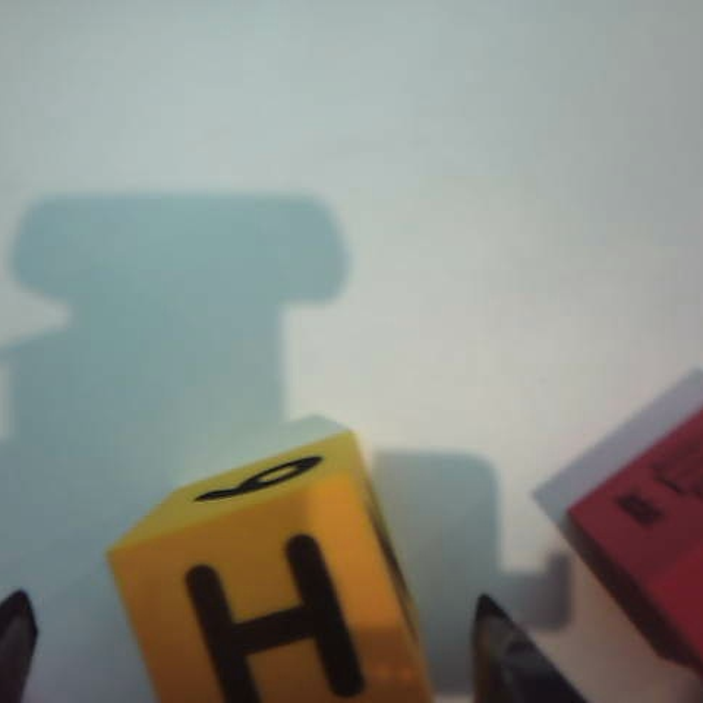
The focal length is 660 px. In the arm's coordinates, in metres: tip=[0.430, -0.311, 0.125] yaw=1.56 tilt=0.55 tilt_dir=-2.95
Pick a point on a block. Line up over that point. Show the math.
Block: at (261, 585)
Spot straight below the gripper: (274, 575)
Gap right in the picture ≈ -0.003 m
Gap up in the picture ≈ -0.002 m
Picture right, in the arm's axes = (cos(yaw), sin(yaw)) = (cos(1.56), sin(1.56)) = (0.011, 1.000)
Picture up, in the arm's axes = (-sin(yaw), cos(yaw)) = (-1.000, 0.011)
Move = gap right · picture right + gap up · picture up = -0.003 · (0.011, 1.000) + (-0.002) · (-1.000, 0.011) = (0.002, -0.003) m
Goal = tip + move = (0.430, -0.311) + (0.002, -0.003) = (0.432, -0.314) m
Distance to move = √(0.002² + (-0.003)²) = 0.004 m
Lined up before the move (within 0.02 m)? 0.004 < 0.02, so yes
